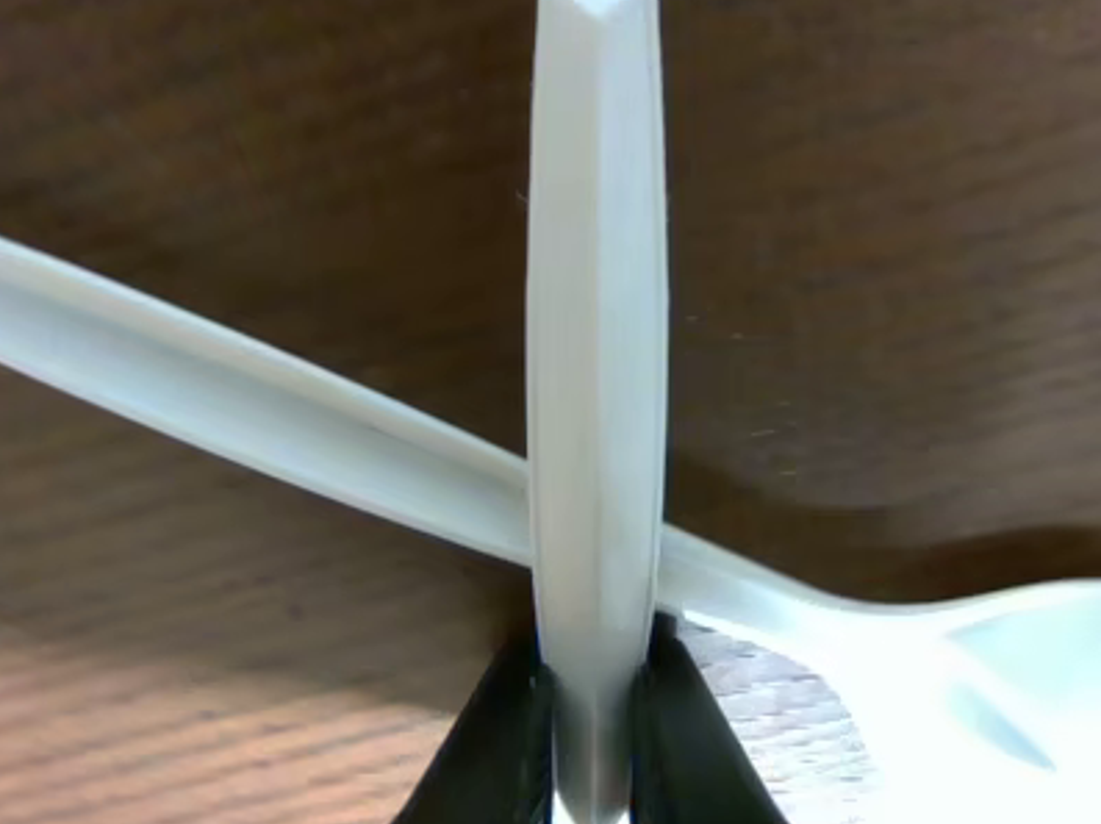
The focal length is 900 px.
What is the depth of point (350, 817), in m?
0.103
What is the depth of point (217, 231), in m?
0.076
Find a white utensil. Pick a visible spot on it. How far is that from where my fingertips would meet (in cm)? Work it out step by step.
Where the fingertips would meet: at (572, 687), depth ≈ 9.5 cm
White utensil: at (594, 287), depth ≈ 7.6 cm
Ahead = object depth − fingertip depth = 7.6 − 9.5 = -1.9 cm
Right of the fingertips ≈ 0.2 cm
Down from the fingertips ≈ -4.1 cm
Straight-line distance = √(ahead² + right² + down²) = √((-1.9)² + 0.2² + (-4.1)²) = 4.5 cm
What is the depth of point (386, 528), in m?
0.088
